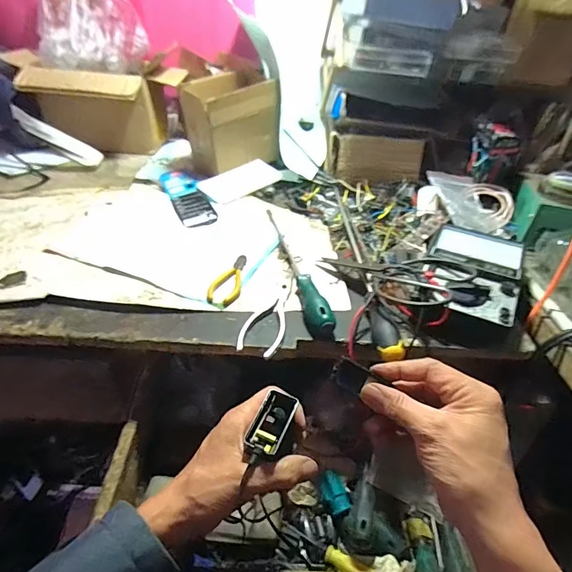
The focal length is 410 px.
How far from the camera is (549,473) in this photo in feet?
2.22

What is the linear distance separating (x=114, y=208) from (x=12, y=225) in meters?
0.14

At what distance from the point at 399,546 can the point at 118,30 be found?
95.7cm

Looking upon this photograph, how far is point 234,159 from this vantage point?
725 millimetres

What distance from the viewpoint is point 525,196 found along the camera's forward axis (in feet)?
2.02

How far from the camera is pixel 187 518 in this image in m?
0.31

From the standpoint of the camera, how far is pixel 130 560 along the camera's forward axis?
0.958 feet

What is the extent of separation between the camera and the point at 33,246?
56.8 centimetres

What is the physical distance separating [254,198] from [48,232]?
0.32 m

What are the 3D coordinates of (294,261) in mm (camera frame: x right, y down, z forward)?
(12, -34, 563)

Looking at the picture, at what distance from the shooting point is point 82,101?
0.73 metres

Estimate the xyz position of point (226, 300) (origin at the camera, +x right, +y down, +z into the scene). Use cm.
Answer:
(-7.2, 1.7, 49.1)

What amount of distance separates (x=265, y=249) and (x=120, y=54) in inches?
20.79

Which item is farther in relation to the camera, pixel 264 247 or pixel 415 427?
pixel 264 247

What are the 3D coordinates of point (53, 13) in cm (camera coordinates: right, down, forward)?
(-42.3, -49.5, 73.8)

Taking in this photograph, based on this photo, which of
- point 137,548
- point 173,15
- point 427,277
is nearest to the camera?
point 137,548

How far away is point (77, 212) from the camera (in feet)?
2.09

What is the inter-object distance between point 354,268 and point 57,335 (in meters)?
0.36

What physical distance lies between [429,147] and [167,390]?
0.55 meters

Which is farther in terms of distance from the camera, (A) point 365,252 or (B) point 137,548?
(A) point 365,252

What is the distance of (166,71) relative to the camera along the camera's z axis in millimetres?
780

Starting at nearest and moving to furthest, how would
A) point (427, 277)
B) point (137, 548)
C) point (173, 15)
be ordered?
point (137, 548) → point (427, 277) → point (173, 15)
